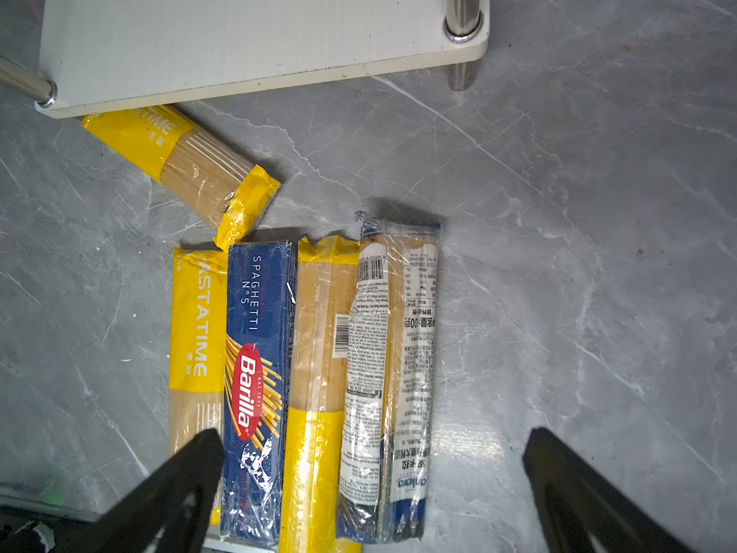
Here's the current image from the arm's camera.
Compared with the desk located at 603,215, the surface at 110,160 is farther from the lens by 14.6 cm.
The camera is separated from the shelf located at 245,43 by 29.0 cm.
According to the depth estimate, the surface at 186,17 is 30.9 cm from the camera.
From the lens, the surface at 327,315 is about 29.5 cm away.
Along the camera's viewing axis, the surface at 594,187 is 27.0 cm out.
